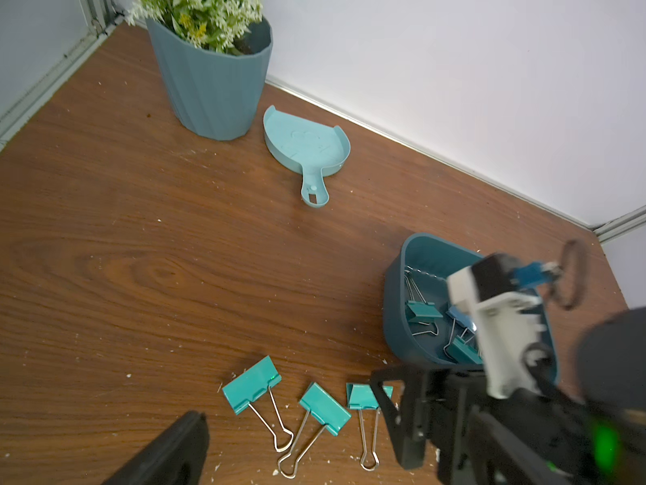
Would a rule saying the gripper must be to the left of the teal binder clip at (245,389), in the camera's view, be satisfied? no
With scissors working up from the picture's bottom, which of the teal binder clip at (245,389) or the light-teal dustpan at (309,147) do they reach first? the teal binder clip
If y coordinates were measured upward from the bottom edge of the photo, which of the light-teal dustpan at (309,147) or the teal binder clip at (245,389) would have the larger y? the light-teal dustpan
